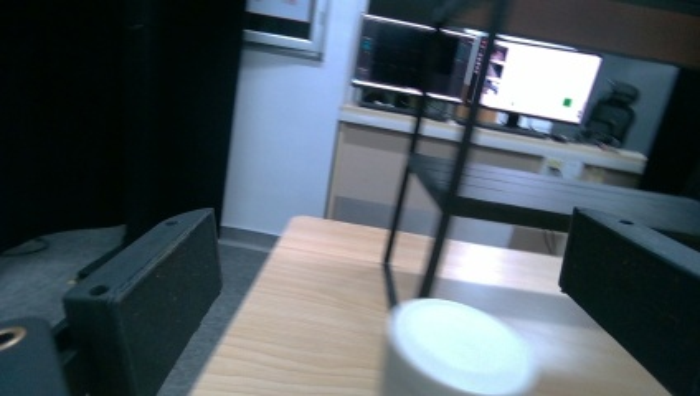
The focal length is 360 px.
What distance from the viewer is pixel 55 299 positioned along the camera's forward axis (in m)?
1.120
